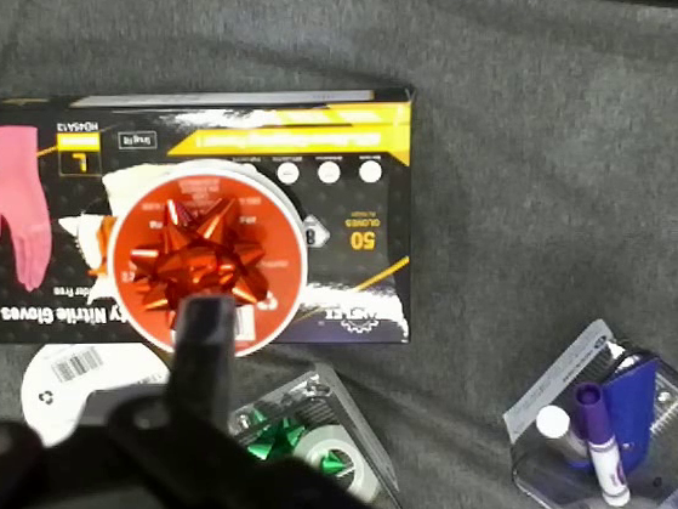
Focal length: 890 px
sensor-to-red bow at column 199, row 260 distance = 43 centimeters
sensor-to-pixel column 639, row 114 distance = 50 centimeters
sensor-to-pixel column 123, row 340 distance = 49 centimeters
